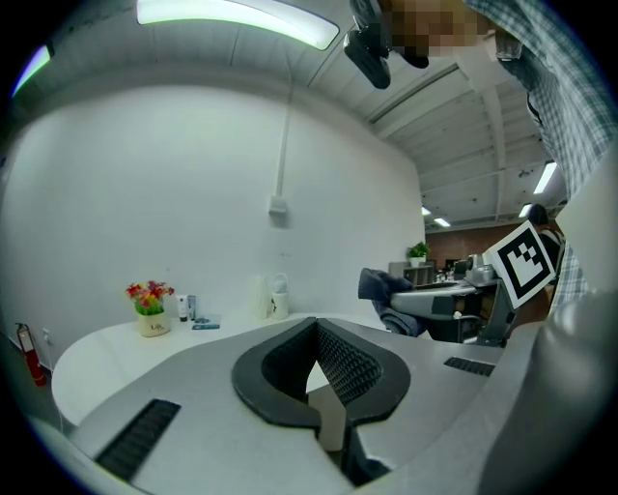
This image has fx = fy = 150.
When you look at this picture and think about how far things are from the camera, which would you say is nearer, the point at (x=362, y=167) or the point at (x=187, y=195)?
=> point at (x=187, y=195)
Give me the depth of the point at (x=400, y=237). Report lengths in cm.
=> 133.4
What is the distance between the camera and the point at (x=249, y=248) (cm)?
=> 70.7
